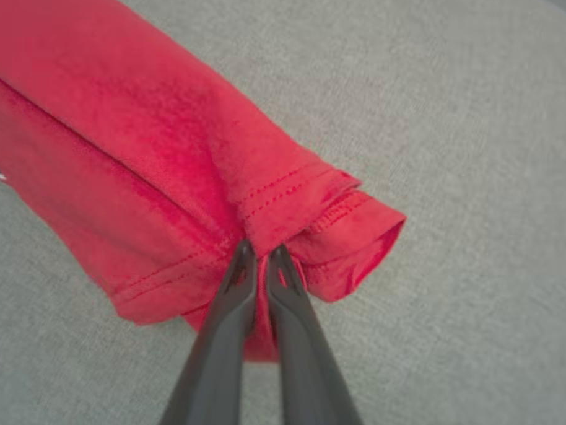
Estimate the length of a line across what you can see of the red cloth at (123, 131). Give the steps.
Physical span ≈ 10.8 cm
Opposite edges: (52, 227), (185, 50)
Span in the image = √((185 − 52)² + (227 − 50)²) = 221 px
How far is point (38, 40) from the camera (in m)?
0.14
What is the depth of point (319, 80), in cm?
18.5
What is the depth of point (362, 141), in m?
0.17
